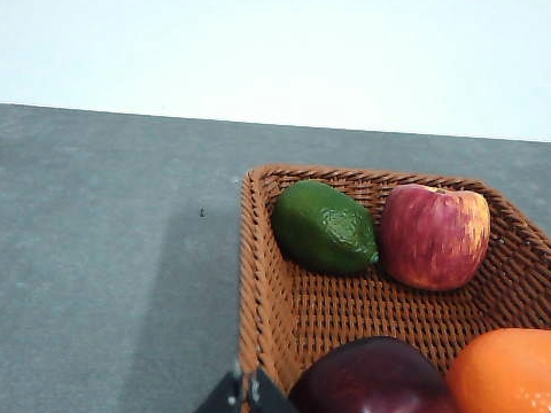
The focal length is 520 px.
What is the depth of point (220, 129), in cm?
68.8
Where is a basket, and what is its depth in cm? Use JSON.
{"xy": [297, 312], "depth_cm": 33.4}
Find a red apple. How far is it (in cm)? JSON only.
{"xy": [435, 230], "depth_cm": 32.9}
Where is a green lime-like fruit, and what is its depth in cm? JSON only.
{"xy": [323, 230], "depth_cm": 35.0}
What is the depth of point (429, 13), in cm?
63.9
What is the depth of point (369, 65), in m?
0.673
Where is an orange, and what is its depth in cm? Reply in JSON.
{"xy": [525, 384], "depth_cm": 21.2}
